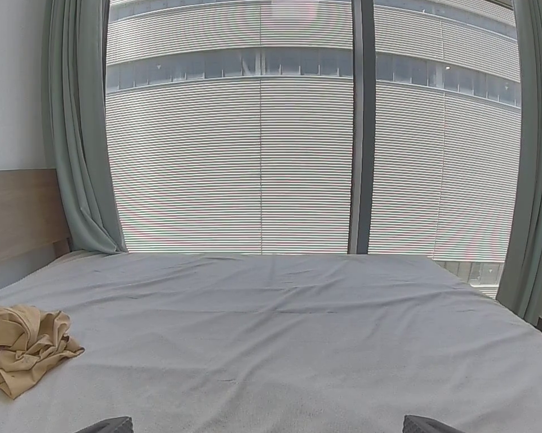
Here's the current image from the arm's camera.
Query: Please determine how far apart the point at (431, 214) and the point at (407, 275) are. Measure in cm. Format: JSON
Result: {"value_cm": 52.8}
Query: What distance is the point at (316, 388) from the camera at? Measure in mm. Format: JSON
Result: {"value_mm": 458}
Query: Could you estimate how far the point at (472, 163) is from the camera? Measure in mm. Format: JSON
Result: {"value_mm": 1424}
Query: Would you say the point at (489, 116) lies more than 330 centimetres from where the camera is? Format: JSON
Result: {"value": false}
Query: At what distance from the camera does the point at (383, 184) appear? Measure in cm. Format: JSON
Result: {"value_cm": 146.0}
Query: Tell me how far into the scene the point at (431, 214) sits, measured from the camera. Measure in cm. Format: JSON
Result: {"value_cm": 146.7}
